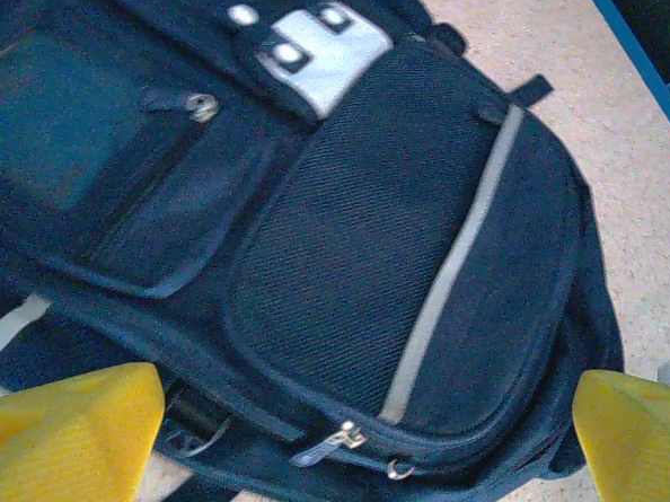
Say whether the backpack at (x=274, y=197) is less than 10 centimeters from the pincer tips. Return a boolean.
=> false
